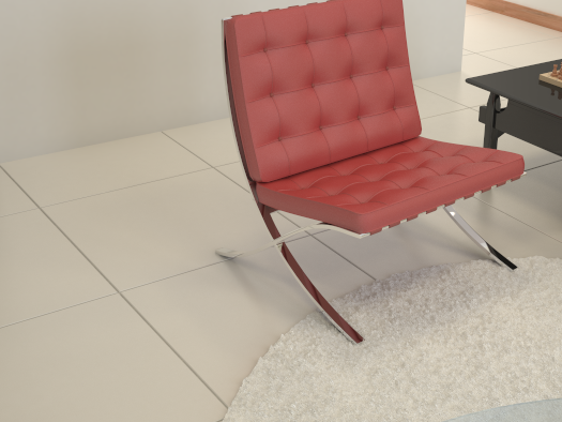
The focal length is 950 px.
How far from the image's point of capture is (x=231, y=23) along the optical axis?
278 centimetres

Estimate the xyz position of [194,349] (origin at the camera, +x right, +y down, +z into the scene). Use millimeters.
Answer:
(-233, 374, 2689)

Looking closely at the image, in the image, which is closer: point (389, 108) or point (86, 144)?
point (389, 108)

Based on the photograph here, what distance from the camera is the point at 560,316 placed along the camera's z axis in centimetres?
281

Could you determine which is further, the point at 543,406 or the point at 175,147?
the point at 175,147

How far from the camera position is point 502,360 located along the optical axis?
2.62m

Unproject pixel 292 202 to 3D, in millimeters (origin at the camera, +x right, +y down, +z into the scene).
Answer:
(35, -24, 2762)

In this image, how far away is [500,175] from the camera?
112 inches

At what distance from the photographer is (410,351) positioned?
2.65 m

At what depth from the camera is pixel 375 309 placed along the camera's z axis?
2851 millimetres

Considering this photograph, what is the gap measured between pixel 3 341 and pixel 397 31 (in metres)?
1.55

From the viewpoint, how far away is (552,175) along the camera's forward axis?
12.4 ft

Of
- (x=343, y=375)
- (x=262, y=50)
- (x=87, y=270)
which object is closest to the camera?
(x=343, y=375)

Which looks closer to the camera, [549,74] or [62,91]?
[549,74]

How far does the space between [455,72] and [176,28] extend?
1.71m

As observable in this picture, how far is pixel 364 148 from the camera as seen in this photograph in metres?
3.09

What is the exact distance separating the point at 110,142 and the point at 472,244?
165 cm

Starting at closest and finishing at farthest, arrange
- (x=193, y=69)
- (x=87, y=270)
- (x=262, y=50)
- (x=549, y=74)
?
(x=262, y=50) < (x=87, y=270) < (x=549, y=74) < (x=193, y=69)

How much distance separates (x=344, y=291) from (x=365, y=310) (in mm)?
128

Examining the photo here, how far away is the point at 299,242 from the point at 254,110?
0.59m

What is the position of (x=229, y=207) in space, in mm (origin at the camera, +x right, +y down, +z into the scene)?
(-185, -16, 3503)

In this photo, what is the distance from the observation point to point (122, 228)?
335 cm

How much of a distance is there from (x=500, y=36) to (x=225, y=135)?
2.36 metres
